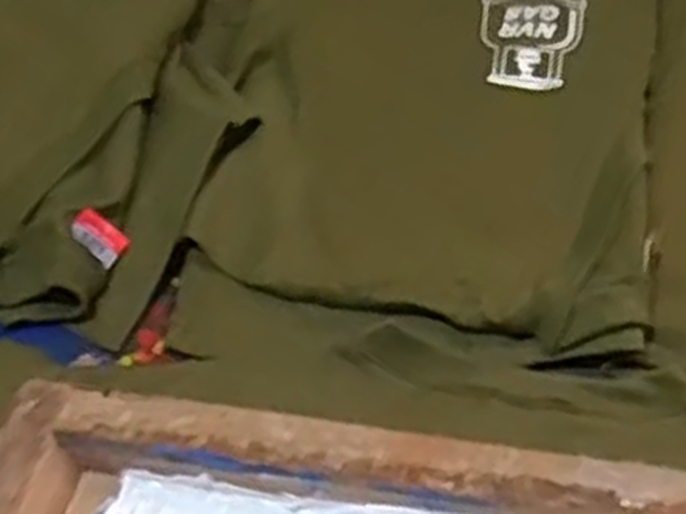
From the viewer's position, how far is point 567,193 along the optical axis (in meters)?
0.590

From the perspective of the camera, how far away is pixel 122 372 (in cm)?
59.1

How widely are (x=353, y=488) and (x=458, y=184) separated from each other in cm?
20.2

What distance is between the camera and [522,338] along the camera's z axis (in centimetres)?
55.6

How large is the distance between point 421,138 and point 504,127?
0.159 ft

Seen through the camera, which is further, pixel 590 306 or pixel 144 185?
pixel 144 185

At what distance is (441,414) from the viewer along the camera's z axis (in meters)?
0.540

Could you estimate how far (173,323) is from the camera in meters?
0.605

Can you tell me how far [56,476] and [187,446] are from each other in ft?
0.213

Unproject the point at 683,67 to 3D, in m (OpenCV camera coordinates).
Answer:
(0.197, -0.110, 0.634)

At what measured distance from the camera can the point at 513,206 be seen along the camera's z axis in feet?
1.969

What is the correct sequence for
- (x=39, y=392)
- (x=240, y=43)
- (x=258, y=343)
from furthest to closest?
(x=240, y=43), (x=258, y=343), (x=39, y=392)

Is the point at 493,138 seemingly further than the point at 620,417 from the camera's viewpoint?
Yes

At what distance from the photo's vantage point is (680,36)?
0.648m

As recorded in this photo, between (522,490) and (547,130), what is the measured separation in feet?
0.795

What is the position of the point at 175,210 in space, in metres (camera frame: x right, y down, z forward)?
(-0.089, -0.025, 0.616)

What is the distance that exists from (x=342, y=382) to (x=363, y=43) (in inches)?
9.05

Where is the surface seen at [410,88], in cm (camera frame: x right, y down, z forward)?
(4.0, -10.0, 66.4)

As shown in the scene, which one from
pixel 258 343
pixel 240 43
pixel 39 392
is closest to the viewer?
pixel 39 392

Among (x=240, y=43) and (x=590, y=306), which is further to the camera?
(x=240, y=43)

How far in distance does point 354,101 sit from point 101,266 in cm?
17.2

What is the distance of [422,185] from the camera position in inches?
24.52

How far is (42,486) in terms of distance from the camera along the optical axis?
510mm
